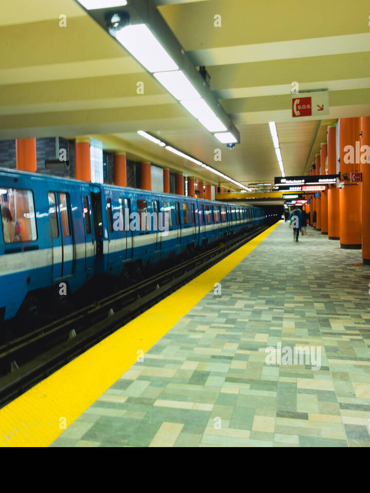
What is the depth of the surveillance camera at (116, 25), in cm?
327.3
